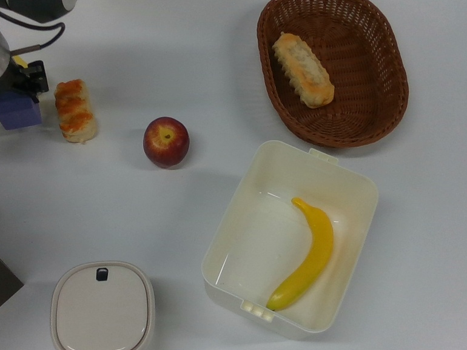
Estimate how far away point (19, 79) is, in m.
0.795
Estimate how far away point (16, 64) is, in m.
0.769
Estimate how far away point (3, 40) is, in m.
0.692
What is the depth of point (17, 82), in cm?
80.5
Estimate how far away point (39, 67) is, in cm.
80.4
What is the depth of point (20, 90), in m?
0.819
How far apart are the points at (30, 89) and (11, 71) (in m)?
0.093
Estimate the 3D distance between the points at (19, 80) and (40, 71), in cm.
3.4
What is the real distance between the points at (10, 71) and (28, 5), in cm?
15.5
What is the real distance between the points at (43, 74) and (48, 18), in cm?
17.9
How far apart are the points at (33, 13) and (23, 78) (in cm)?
19.0
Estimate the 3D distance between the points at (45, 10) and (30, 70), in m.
0.196
